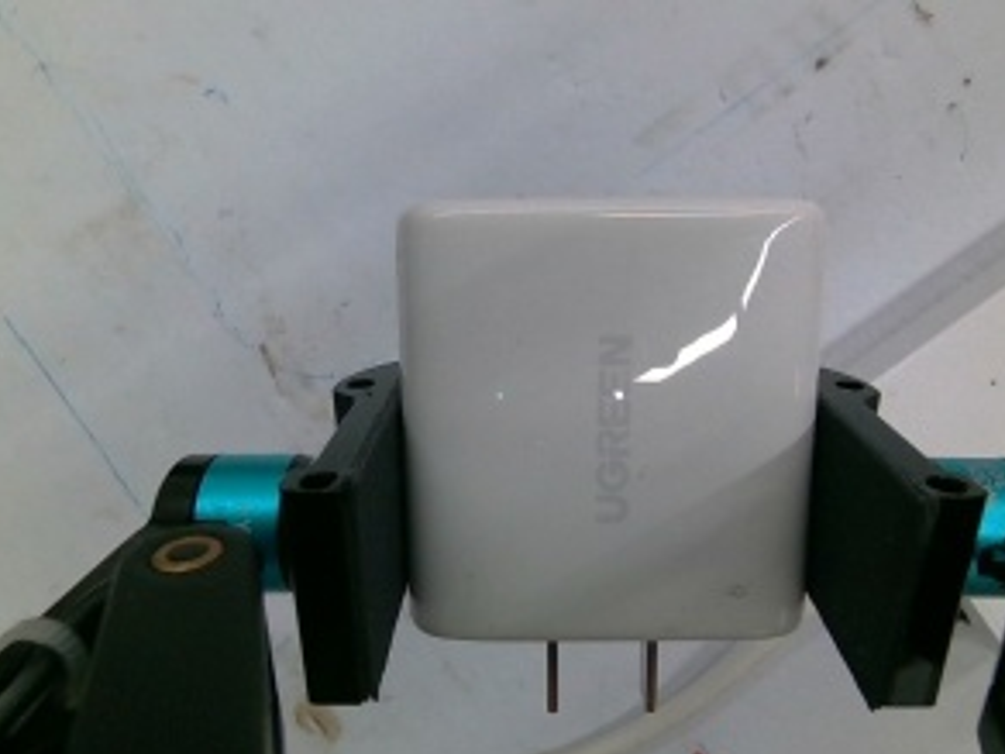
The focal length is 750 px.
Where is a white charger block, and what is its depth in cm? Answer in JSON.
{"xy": [607, 318], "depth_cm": 8.9}
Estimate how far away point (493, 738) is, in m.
0.215
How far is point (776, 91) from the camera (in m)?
0.213
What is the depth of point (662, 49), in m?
0.213
